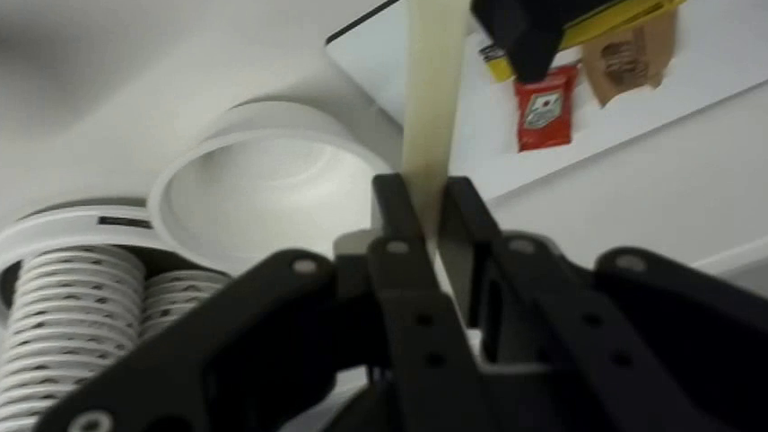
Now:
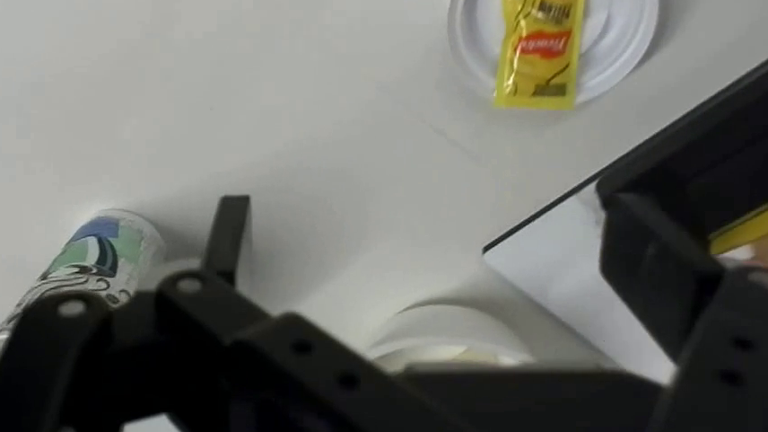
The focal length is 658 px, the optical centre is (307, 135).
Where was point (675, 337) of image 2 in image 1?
on the gripper
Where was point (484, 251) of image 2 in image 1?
[327, 42]
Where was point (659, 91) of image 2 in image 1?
out of view
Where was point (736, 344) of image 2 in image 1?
on the gripper
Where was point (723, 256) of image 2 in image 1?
[557, 56]
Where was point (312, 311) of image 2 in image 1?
[125, 106]
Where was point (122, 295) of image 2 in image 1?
out of view
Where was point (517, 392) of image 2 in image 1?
on the gripper
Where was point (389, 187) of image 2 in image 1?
out of view
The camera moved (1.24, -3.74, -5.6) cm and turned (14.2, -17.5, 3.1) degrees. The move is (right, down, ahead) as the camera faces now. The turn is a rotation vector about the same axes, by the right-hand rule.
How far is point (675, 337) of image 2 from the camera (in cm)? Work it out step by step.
In image 1: it moves with the camera, so can't triangulate
Estimated depth ≈ 13.0 cm
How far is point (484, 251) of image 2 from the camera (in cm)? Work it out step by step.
In image 1: (327, 42)
Lens distortion: small
Without the rotation = (327, 42) rotated by (-14.2, 17.5, -3.1) degrees = (536, 200)
Shift in x = 536 - 484 = 52 px
Pixels from centre = 536 - 307 = 229 px
Depth = (focal length × move right - pixels from centre × move ahead) / shift = (658 × 1.24 - 229 × (-5.6)) / 52 = (815.92 - (-1282.4)) / 52 = 2098.32 / 52 = 40.4 cm
